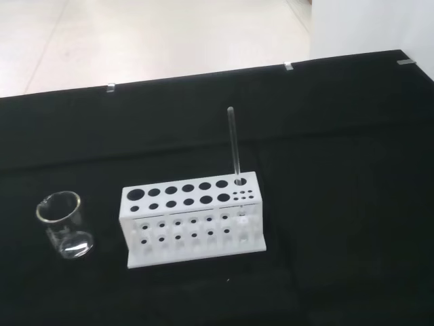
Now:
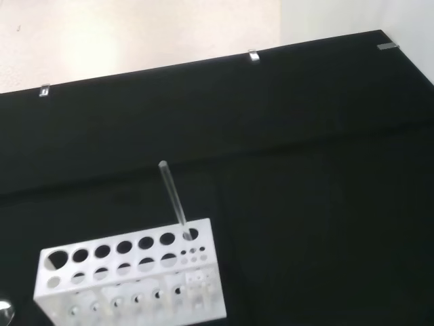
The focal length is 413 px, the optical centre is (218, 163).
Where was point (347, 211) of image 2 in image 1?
[368, 181]
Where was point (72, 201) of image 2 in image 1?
[138, 167]
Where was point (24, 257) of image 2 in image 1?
[100, 203]
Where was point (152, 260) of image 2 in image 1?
[211, 197]
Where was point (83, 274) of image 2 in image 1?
[157, 204]
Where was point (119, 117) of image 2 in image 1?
[174, 108]
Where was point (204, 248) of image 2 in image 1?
[251, 191]
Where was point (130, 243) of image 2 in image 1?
[192, 186]
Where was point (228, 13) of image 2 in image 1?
[259, 47]
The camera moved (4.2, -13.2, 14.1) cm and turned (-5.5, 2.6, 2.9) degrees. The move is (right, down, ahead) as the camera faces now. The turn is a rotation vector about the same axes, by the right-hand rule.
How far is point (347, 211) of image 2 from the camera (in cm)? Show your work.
Match in image 1: (368, 181)
Lens distortion: small
Corrected for the turn = (368, 181) rotated by (5.5, -2.6, -2.9) degrees = (347, 134)
Parallax in y = 134 − 211 = -77 px
Pixels from centre = 134 − 163 = -29 px
Depth = (focal length × move down − pixels from centre × move ahead) ÷ parallax = (413 × (-13.2) − (-29) × 14.1) ÷ (-77) = (-5451.6 − (-408.9)) ÷ (-77) = -5042.7 ÷ (-77) = 65.5 cm
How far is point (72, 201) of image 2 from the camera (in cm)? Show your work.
Match in image 1: (138, 167)
Lens distortion: small
Corrected for the turn = (138, 167) rotated by (5.5, -2.6, -2.9) degrees = (117, 132)
Parallax in y = 132 − 201 = -69 px
Pixels from centre = 132 − 163 = -31 px
Depth = (focal length × move down − pixels from centre × move ahead) ÷ parallax = (413 × (-13.2) − (-31) × 14.1) ÷ (-69) = (-5451.6 − (-437.1)) ÷ (-69) = -5014.5 ÷ (-69) = 72.7 cm
